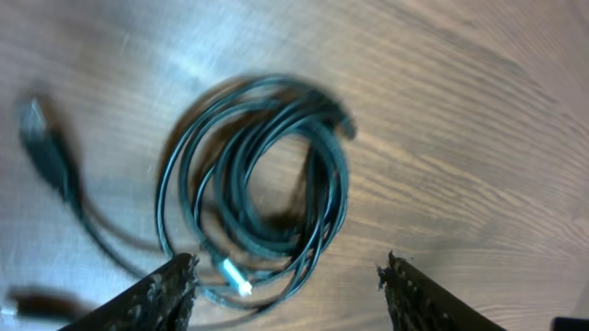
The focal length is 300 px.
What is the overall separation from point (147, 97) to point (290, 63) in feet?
0.28

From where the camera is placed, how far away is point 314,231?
0.21 metres

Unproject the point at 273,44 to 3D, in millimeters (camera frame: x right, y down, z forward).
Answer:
(-13, -72, 177)

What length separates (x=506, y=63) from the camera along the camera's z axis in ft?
0.95

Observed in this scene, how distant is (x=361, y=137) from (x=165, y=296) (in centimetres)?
18.4

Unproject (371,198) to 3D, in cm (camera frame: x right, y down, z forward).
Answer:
(6.4, 2.7, 25.3)

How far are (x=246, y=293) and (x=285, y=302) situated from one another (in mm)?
39

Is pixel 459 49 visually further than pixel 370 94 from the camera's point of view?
Yes

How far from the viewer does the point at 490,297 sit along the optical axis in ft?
1.40

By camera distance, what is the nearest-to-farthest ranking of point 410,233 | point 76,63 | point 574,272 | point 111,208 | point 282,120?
point 76,63 < point 111,208 < point 282,120 < point 410,233 < point 574,272

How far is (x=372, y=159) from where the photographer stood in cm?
24.0

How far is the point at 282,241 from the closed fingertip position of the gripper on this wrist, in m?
0.12

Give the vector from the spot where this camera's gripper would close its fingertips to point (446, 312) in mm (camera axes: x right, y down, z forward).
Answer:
(32, -3, -34)

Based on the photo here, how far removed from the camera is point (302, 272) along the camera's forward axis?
0.762 feet

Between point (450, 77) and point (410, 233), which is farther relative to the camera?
point (410, 233)

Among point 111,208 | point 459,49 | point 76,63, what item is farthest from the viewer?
point 459,49

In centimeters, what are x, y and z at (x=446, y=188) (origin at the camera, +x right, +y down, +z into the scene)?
(15.3, 2.2, 30.0)

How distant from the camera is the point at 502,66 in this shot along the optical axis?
0.952ft

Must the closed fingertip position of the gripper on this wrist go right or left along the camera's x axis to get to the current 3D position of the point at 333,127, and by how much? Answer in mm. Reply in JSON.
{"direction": "right", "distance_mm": 28}

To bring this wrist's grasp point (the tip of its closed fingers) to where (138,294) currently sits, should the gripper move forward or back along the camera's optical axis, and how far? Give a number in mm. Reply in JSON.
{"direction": "back", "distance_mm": 29}

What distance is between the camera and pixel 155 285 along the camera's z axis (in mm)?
70

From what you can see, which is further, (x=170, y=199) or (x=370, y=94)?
(x=370, y=94)

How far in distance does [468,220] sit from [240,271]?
26.8cm

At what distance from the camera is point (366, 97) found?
0.724ft

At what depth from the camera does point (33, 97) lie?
0.13 metres

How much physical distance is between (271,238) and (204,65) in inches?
4.69

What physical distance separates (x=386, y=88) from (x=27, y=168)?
22.3 cm
